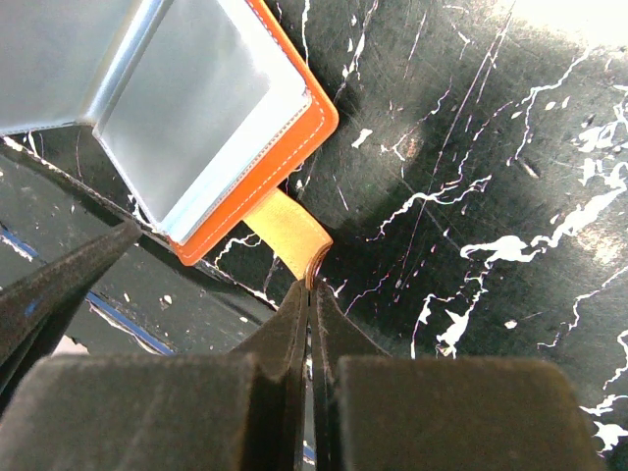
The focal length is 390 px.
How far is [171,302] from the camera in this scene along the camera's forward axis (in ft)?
0.735

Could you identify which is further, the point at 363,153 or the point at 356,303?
the point at 356,303

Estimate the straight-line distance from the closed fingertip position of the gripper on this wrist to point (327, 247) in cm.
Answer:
2.0

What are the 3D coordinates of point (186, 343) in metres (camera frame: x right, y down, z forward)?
(-0.077, 0.063, 0.232)

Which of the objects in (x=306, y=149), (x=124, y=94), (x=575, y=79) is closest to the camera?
(x=575, y=79)

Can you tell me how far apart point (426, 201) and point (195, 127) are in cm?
9.2

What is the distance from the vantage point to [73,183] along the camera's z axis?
22.5cm

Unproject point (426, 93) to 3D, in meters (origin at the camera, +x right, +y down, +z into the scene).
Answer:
(0.036, -0.047, 0.123)

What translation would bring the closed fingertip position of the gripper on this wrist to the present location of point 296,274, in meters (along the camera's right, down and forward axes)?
(-0.006, -0.006, 0.008)

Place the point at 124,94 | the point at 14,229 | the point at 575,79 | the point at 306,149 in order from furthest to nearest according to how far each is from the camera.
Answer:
the point at 14,229 → the point at 124,94 → the point at 306,149 → the point at 575,79

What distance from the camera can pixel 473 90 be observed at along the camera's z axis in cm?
11.7

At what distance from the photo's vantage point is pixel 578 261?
12.2cm

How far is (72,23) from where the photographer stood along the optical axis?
136mm

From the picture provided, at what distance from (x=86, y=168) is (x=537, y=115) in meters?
0.209

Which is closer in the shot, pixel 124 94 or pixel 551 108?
pixel 551 108

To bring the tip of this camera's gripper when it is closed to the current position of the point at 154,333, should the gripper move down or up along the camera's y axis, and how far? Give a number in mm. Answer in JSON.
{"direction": "down", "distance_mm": 39}

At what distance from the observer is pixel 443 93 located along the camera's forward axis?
0.121 meters

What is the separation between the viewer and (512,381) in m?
0.032

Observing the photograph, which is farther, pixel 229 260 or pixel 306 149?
pixel 229 260

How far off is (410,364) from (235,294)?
0.574 feet

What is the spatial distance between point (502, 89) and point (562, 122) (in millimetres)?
19

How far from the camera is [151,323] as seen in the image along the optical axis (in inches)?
9.45

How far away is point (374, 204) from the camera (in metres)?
0.144

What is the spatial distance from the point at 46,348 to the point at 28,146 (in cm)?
14.6

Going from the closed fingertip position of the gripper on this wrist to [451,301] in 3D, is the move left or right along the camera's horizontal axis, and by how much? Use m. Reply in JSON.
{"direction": "right", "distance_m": 0.054}

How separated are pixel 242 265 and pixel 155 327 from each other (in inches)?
3.78

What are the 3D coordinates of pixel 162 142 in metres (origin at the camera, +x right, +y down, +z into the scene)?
(-0.064, -0.041, 0.161)
